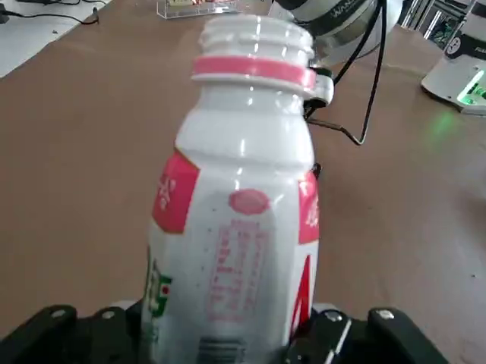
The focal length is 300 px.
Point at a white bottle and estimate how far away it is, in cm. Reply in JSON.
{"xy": [236, 197], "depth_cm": 8.5}
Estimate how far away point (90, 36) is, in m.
0.725
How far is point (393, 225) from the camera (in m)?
0.411
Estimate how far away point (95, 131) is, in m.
0.464
